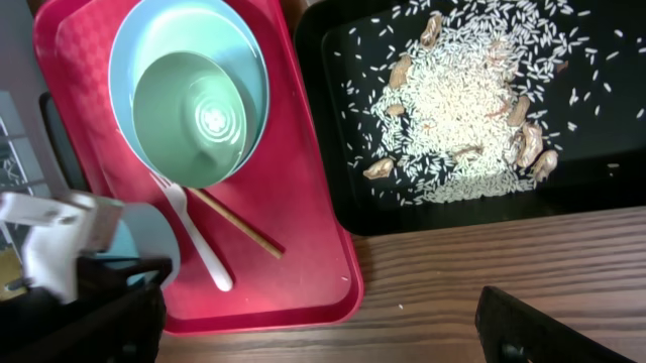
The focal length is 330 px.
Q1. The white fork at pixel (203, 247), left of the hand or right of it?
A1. That's left.

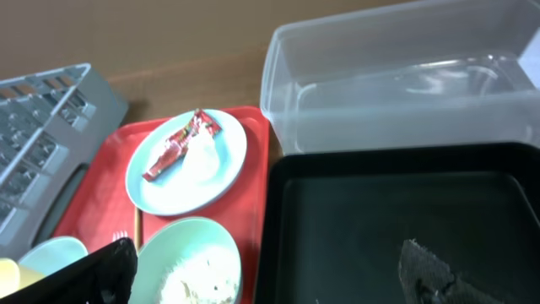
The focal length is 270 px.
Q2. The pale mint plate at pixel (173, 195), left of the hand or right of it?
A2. That's left.

